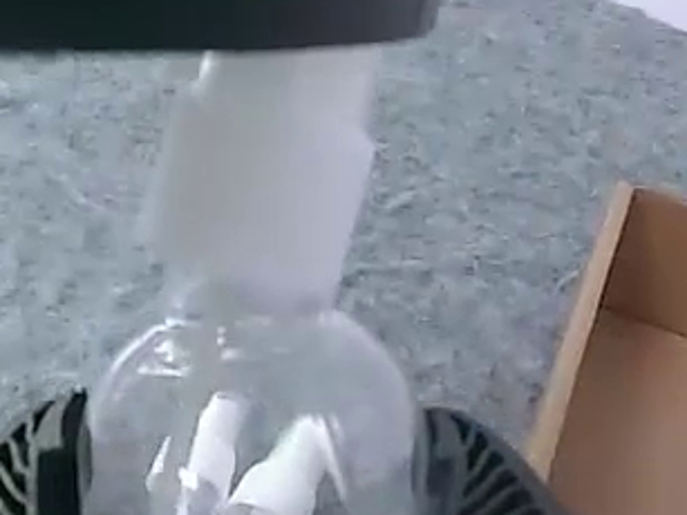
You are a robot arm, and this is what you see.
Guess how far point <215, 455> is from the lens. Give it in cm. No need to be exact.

12cm, roughly.

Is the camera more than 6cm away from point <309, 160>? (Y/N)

Y.

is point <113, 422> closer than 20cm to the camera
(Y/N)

Y.

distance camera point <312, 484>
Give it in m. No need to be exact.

Around 0.12m.

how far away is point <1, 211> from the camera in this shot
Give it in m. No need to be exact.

0.33m.

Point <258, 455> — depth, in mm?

Depth: 118mm.

